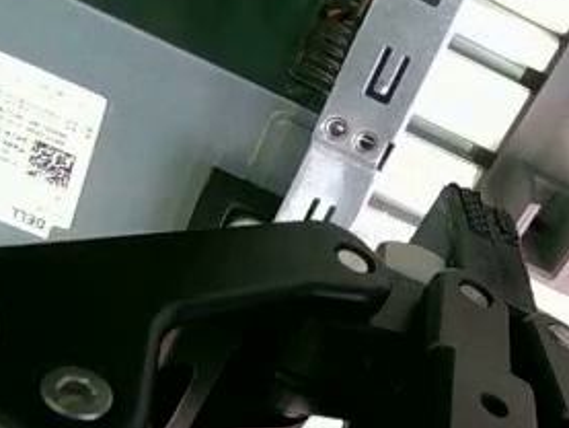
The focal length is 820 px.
Depth comparison of pixel x=218, y=324 and pixel x=471, y=227: the farther is pixel x=471, y=227.
Pixel x=483, y=11 has a depth from the camera of 326 millimeters.
Pixel x=333, y=182 appears at a camera distance of 180 millimeters.
Depth comparison of pixel x=516, y=95 and pixel x=54, y=155: the farther is pixel x=516, y=95.
Relative to the camera, pixel x=352, y=3 sits at a depth of 252 millimeters.
distance from pixel x=352, y=3 to pixel x=483, y=11 is roughly 96 millimeters
